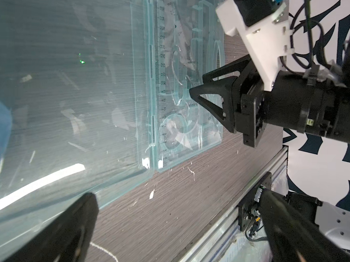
<question>Compute the left/right, up/down and forward/back components of the move to the tray at x=191, y=37, in the hand frame.
1) left by 2.6 centimeters, down by 5.8 centimeters, forward by 20.9 centimeters
2) right by 2.6 centimeters, up by 5.8 centimeters, forward by 20.9 centimeters
3) left by 2.6 centimeters, up by 5.8 centimeters, forward by 20.9 centimeters
4) right by 2.6 centimeters, down by 5.8 centimeters, forward by 20.9 centimeters</question>
<answer>2</answer>
